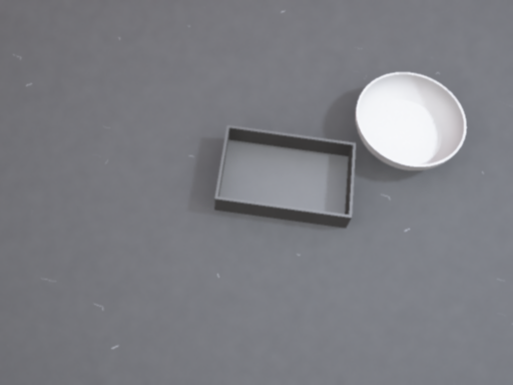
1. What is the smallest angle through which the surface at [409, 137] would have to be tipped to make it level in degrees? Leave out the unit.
0
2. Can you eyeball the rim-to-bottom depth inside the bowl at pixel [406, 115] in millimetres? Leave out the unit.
23
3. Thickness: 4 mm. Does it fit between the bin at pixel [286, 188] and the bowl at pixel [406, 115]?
yes
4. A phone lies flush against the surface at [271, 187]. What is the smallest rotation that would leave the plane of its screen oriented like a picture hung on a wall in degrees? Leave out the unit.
90
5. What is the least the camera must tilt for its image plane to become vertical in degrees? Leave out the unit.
64
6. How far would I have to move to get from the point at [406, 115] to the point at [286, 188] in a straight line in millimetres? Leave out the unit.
136
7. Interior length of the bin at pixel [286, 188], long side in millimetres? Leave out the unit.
107
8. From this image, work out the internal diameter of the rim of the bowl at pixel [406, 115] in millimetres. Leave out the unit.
93
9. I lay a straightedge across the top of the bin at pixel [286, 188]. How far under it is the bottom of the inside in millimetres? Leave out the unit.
20
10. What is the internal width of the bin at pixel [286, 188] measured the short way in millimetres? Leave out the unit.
66
